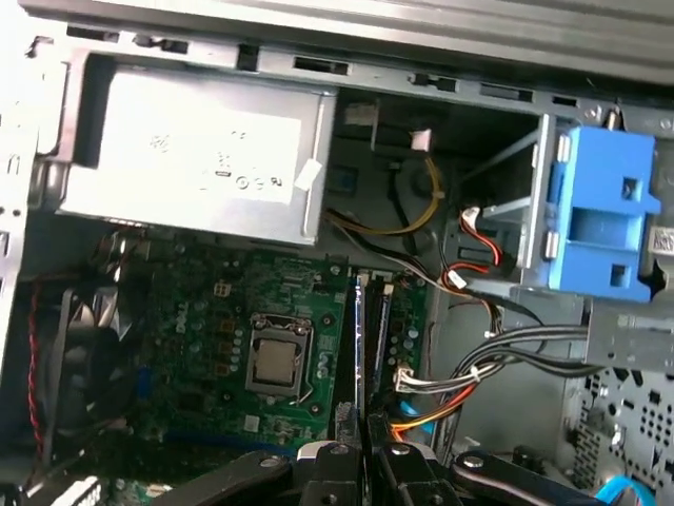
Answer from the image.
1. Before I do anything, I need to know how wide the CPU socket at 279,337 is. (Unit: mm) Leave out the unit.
46
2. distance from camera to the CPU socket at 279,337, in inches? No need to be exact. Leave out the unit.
14
